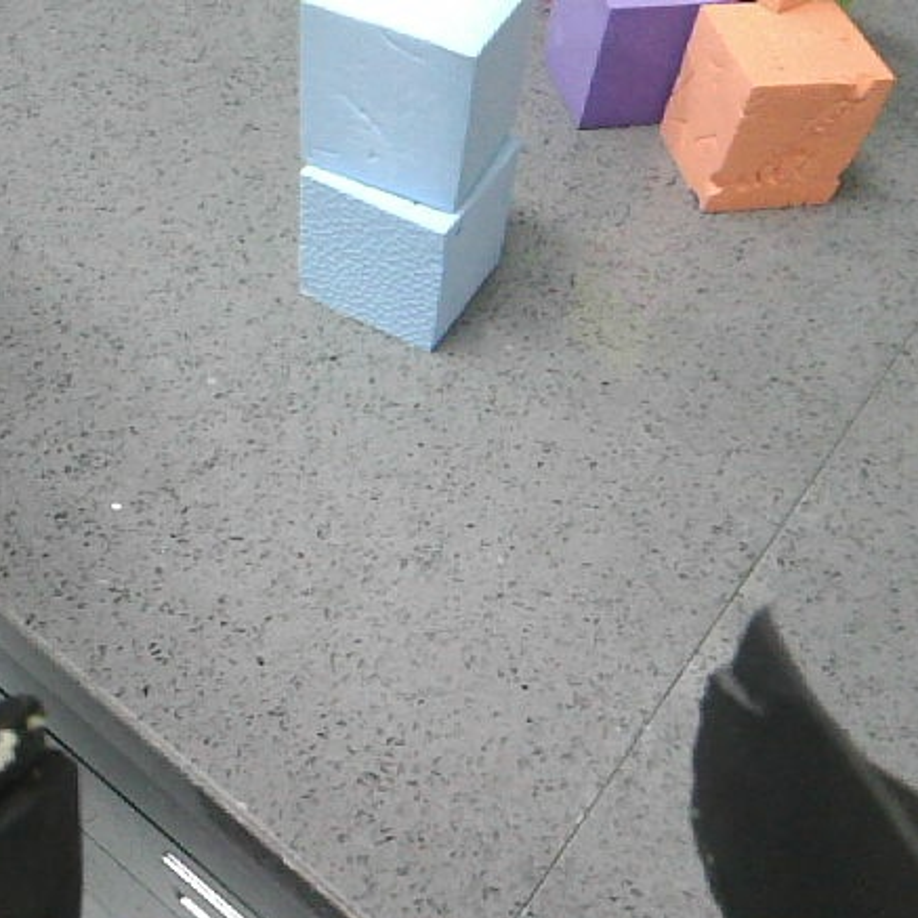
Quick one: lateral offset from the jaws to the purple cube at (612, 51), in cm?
Right: 10.5 cm.
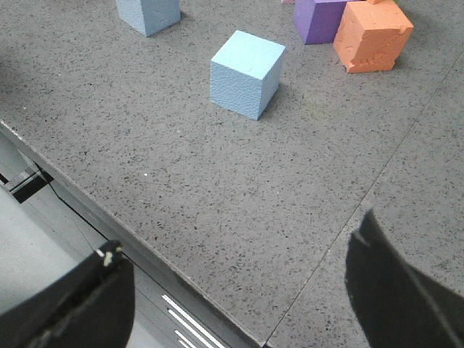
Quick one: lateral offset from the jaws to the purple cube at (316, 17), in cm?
Right: 10.3 cm.
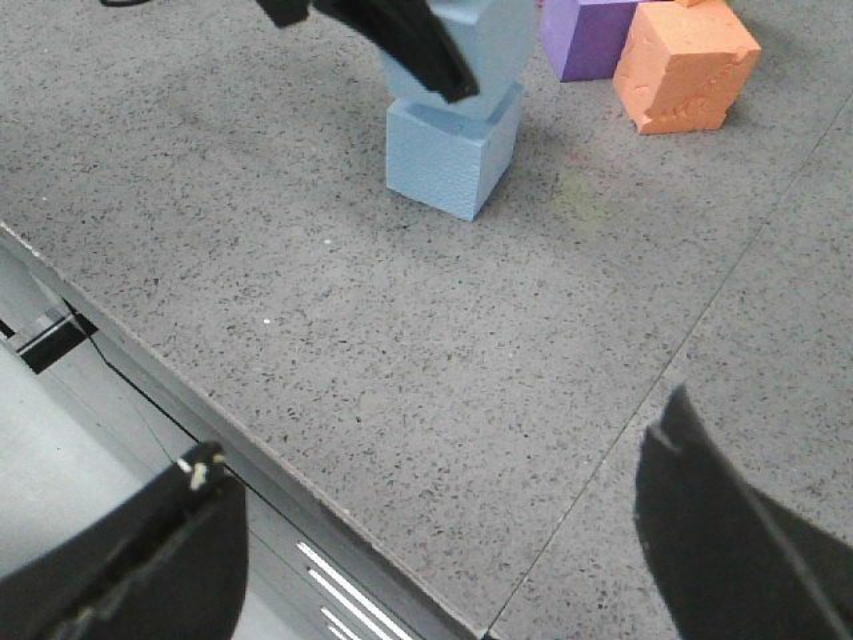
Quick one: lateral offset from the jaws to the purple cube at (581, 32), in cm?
Right: 10.3 cm.
